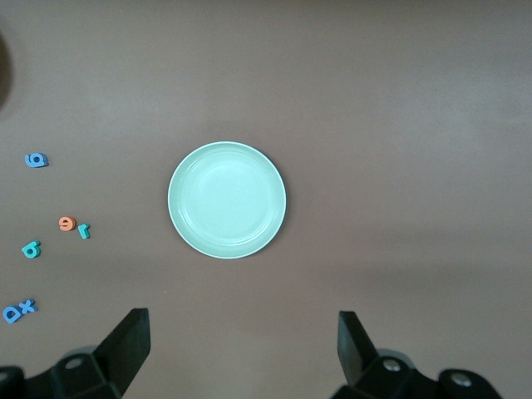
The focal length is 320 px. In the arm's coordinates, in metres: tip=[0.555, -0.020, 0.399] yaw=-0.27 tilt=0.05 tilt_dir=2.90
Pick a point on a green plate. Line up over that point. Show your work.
Green plate: pixel (226, 190)
Where the gripper would land: (270, 208)
Gap right in the image ~ -0.075 m
Gap up in the image ~ 0.031 m
Image right, in the arm's axes = (cos(yaw), sin(yaw)) = (cos(-0.27), sin(-0.27)) = (0.964, -0.267)
Image up, in the arm's axes = (-sin(yaw), cos(yaw)) = (0.267, 0.964)
Move = gap right * image right + gap up * image up = -0.075 * (0.964, -0.267) + 0.031 * (0.267, 0.964) = (-0.064, 0.050) m
Target = tip + move = (0.555, -0.020) + (-0.064, 0.050) = (0.491, 0.030) m
Distance to move = sqrt((-0.064)**2 + 0.050**2) = 0.081 m
Lined up before the move (within 0.02 m)? 0.081 >= 0.02, so no
